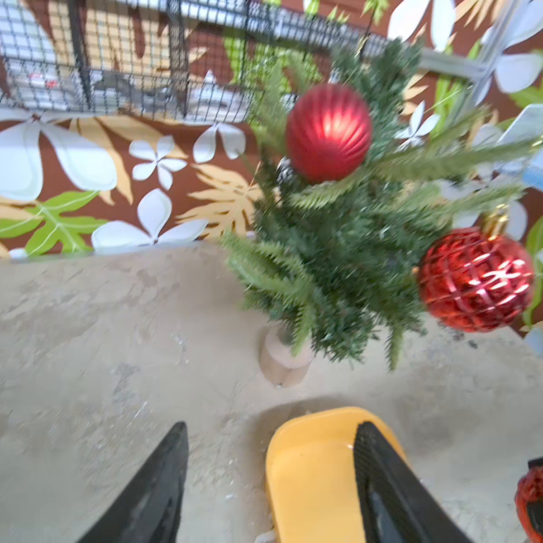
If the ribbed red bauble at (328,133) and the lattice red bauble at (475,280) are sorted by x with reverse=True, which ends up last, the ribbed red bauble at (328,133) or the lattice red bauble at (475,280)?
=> the ribbed red bauble
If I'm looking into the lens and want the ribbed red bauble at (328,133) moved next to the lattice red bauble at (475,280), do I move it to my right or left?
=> left
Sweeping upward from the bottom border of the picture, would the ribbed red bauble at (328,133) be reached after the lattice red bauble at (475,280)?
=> yes
